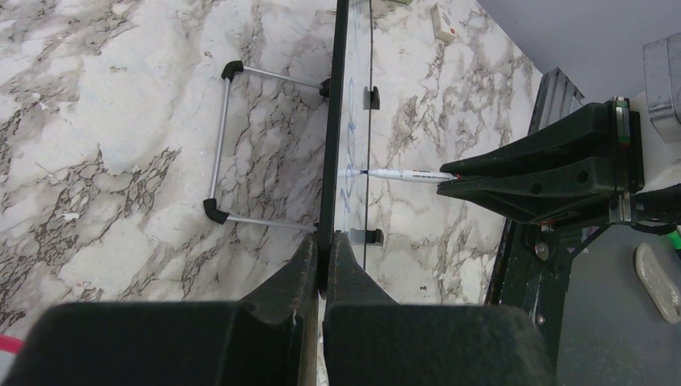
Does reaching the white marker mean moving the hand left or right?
right
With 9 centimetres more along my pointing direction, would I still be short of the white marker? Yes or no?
Yes
